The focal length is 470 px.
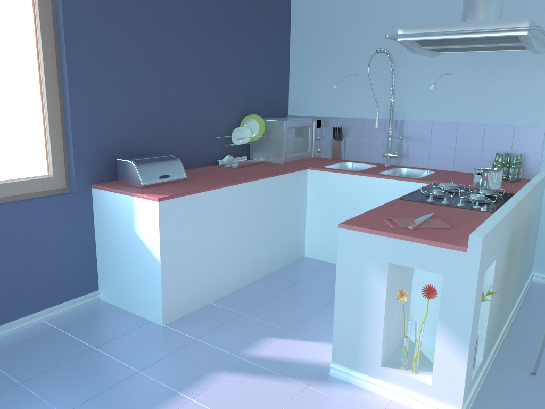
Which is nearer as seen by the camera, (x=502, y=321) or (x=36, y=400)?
(x=36, y=400)

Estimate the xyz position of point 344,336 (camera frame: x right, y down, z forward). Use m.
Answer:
(0.34, 0.61, 2.19)

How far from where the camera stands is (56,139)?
2.70 metres

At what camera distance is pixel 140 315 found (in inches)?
111

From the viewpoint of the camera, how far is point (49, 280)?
9.00ft

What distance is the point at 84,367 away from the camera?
2.29 metres

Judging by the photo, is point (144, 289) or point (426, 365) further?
point (144, 289)

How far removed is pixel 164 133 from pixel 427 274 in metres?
1.99

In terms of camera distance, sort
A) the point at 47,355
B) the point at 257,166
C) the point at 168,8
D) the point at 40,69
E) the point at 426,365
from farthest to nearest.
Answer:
1. the point at 257,166
2. the point at 168,8
3. the point at 40,69
4. the point at 47,355
5. the point at 426,365

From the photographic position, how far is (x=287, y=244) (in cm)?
368

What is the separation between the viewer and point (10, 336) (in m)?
2.56

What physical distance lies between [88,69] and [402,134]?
7.93 ft

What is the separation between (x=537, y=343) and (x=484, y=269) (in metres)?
1.06

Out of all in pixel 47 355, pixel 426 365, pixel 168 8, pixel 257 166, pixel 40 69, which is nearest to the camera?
pixel 426 365

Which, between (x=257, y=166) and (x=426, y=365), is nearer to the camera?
(x=426, y=365)

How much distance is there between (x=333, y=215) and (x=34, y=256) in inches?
83.0

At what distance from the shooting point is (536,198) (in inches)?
118

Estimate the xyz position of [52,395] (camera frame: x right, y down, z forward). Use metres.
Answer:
(-0.97, 0.84, 2.07)

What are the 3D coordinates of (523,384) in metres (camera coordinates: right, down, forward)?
(1.18, 0.84, 2.22)

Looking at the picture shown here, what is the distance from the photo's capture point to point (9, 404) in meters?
2.01

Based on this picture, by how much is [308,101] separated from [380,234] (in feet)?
8.46

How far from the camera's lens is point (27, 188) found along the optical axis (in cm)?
261

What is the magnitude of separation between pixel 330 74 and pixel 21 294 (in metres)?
2.95
